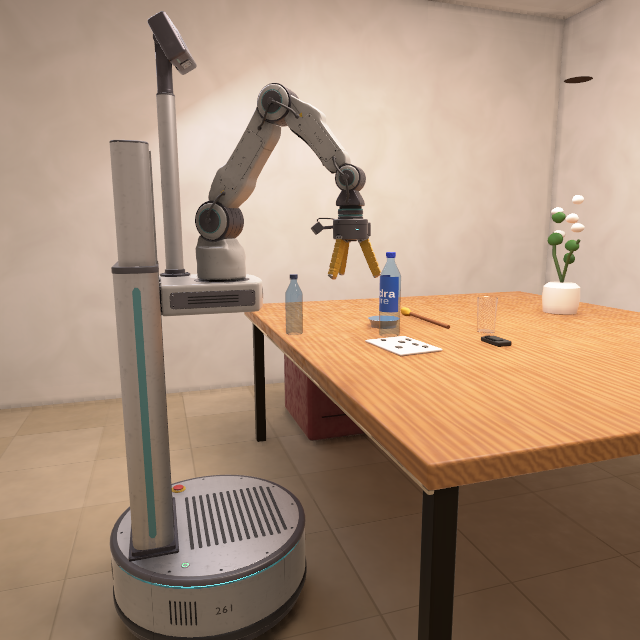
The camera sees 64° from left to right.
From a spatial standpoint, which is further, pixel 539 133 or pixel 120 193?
pixel 539 133

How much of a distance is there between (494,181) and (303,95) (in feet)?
5.284

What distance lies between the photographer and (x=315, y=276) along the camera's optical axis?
367.1cm

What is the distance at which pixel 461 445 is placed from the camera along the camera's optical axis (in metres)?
0.932

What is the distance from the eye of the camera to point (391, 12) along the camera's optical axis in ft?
11.535

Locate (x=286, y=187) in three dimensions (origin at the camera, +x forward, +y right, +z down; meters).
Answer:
(3.502, -0.227, -0.900)

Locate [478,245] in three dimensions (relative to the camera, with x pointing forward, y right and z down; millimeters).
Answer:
(4029, 1238, -582)

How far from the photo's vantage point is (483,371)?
140.5 centimetres

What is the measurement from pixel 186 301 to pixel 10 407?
8.338 feet

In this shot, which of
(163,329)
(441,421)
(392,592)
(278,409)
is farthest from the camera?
(163,329)

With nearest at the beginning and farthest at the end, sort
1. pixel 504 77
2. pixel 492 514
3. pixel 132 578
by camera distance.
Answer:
pixel 132 578 → pixel 492 514 → pixel 504 77

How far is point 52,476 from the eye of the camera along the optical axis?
233.8 cm

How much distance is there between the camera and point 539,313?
7.643 feet

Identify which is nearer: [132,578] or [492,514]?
[132,578]

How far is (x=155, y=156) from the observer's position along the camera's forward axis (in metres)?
3.224

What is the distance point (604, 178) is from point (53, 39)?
144.28 inches

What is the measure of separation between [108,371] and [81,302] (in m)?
0.476

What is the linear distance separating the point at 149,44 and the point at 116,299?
251.2cm

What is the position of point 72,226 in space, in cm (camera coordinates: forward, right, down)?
(315.0, -151.1, -57.1)

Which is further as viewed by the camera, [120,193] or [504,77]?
[504,77]

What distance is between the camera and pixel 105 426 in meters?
2.922

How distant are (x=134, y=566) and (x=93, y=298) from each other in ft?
7.473

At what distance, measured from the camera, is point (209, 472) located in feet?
7.776
